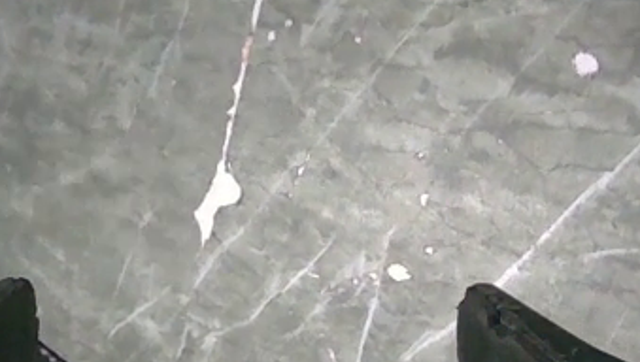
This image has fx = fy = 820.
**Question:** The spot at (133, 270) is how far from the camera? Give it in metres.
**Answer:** Estimated at 0.363 metres.

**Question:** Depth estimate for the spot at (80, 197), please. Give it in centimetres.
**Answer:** 37.3 centimetres from the camera.

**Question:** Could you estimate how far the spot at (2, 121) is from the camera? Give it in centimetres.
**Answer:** Depth: 39.4 centimetres.

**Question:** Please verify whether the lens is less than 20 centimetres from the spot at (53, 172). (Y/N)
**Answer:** N.

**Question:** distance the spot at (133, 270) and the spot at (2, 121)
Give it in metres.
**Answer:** Roughly 0.105 metres.

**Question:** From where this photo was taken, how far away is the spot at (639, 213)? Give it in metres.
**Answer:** It's roughly 0.242 metres from the lens.

